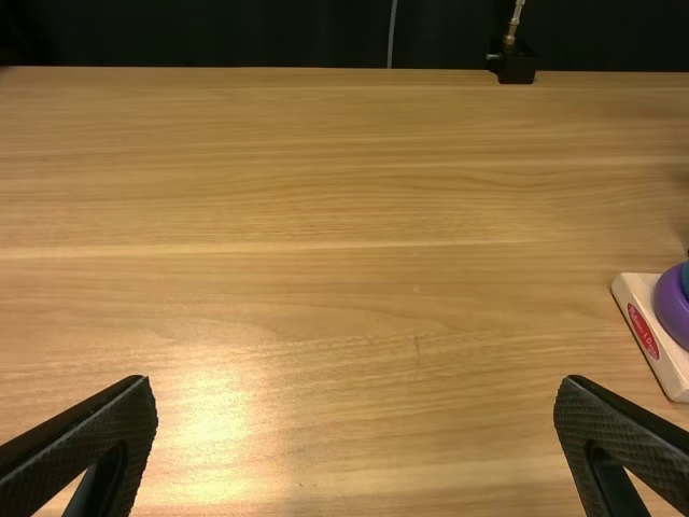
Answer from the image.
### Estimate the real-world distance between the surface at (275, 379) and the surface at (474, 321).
About 126 millimeters.

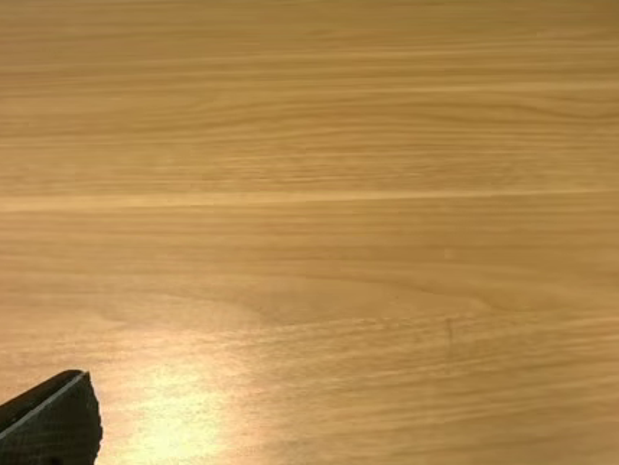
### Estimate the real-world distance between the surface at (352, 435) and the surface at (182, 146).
About 202 millimeters.

